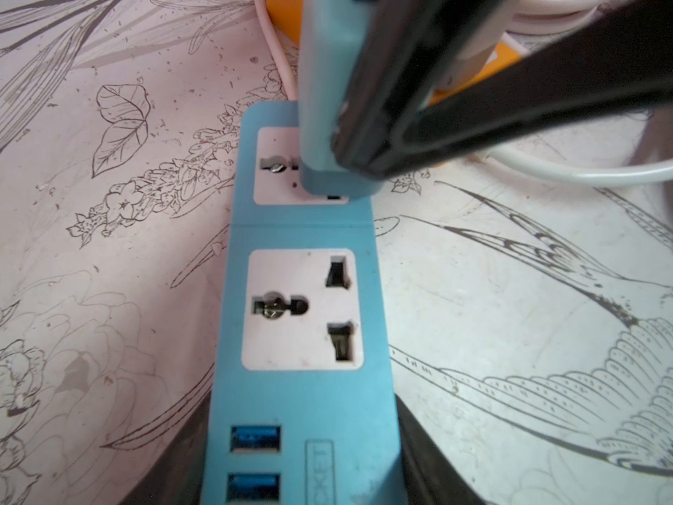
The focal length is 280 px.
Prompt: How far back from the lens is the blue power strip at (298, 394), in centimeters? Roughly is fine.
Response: 7 centimeters

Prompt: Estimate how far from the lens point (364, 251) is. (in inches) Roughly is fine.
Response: 3 inches

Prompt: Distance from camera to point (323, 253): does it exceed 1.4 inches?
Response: Yes

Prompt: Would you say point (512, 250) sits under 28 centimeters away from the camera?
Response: Yes

